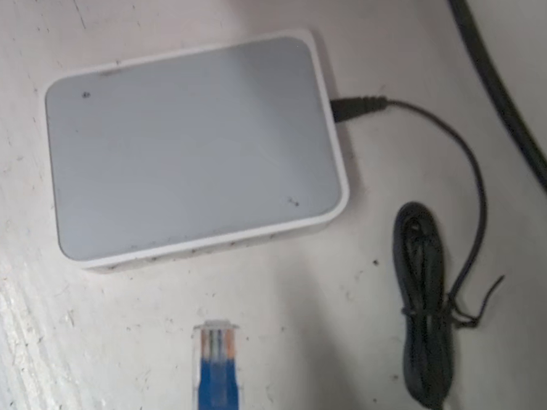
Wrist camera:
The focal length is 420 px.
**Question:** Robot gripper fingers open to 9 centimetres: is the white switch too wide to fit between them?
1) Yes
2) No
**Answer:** 2

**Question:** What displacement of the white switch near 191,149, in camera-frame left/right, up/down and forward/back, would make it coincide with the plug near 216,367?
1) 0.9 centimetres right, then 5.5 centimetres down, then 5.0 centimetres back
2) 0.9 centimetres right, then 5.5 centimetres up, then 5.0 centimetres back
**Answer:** 1

